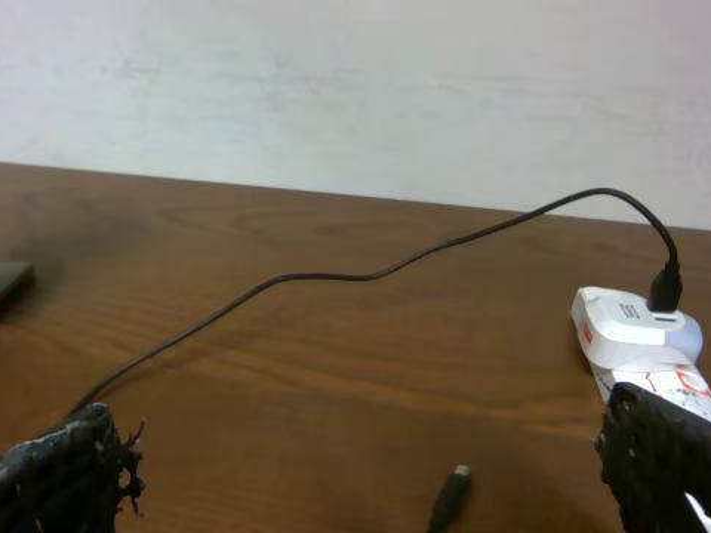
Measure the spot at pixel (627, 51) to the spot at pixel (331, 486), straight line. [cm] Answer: Estimated: 50.0cm.
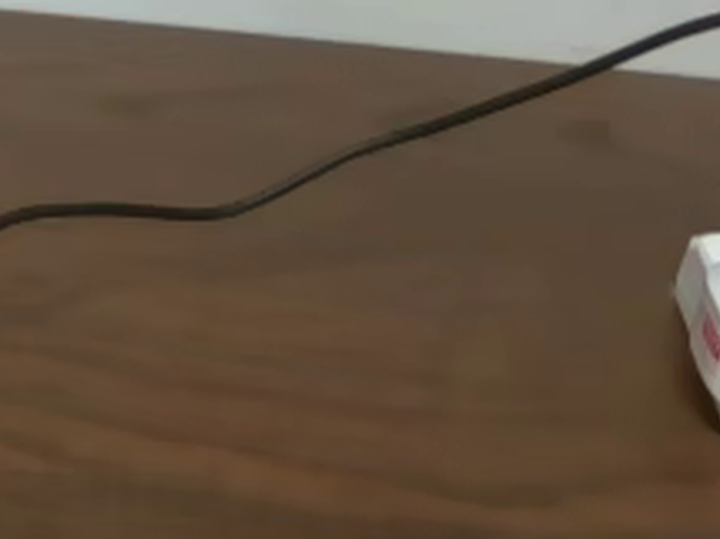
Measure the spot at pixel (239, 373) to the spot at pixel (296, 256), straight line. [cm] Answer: Estimated: 7.7cm.
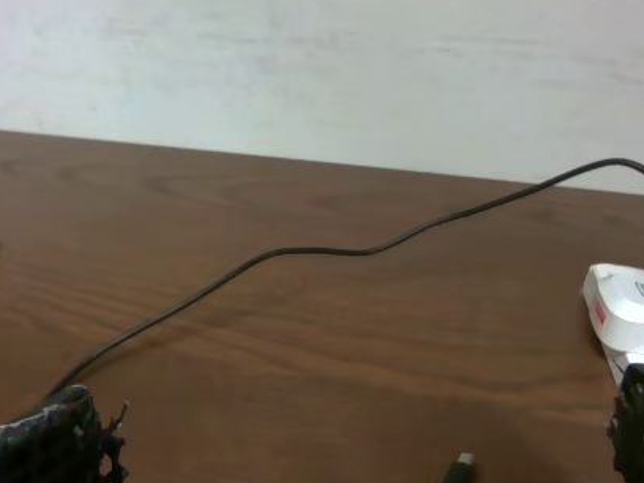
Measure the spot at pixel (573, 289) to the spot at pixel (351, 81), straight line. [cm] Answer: Estimated: 32.3cm.
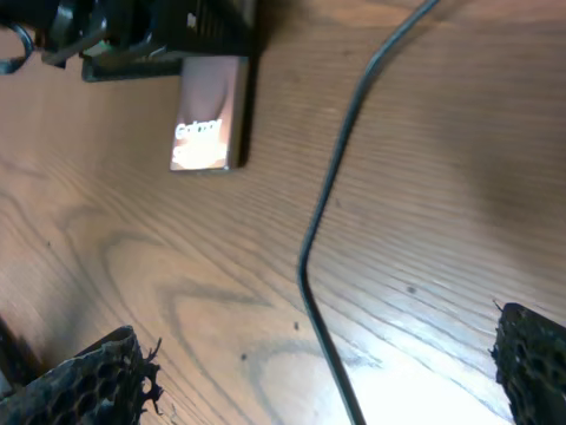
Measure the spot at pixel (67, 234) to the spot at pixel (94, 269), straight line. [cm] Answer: Estimated: 7.2cm.
